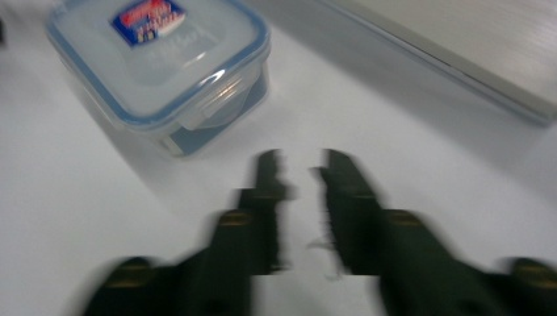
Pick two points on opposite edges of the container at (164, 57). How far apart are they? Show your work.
Actual size ≈ 10.7 cm
Opposite edges: (78, 77), (266, 77)
Size in pixels = 266 − 78 = 188 px
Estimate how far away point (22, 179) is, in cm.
18.0
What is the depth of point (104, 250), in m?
0.157
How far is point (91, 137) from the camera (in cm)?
19.1
